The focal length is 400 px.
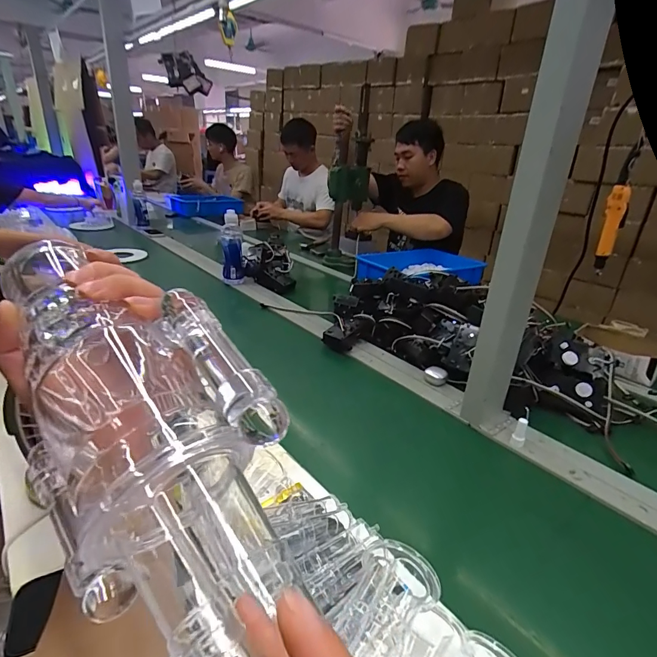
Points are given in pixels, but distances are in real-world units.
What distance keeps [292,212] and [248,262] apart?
3.276 ft

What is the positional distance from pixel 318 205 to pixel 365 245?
56.5cm

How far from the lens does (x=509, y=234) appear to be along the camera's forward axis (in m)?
0.57

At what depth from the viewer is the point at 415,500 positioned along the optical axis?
28.89 inches

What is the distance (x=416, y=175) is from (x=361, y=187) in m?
0.29

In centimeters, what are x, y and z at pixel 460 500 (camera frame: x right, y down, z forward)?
(23.2, 30.2, 69.5)

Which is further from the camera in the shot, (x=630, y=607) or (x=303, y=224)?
(x=303, y=224)

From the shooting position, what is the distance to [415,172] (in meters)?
1.62

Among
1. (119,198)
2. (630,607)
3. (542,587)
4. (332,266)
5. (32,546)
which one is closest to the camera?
(32,546)

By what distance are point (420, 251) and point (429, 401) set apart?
921mm

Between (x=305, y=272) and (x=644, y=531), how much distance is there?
53.02 inches

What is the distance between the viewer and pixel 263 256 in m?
1.36

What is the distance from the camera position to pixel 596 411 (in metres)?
0.73

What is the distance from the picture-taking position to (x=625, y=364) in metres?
0.86

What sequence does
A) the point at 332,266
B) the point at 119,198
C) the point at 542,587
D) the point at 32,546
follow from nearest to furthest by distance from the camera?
the point at 32,546 < the point at 542,587 < the point at 332,266 < the point at 119,198

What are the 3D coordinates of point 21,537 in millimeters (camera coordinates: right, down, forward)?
(-347, 236, 448)

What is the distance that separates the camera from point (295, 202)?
2242mm

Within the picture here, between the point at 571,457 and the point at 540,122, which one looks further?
the point at 571,457

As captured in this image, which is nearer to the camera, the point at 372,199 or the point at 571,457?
the point at 571,457

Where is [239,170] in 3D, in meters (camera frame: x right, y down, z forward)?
(-0.595, -1.053, 2.645)

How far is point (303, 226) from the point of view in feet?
7.32

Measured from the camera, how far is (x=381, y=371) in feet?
2.77

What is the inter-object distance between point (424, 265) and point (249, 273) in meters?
0.67
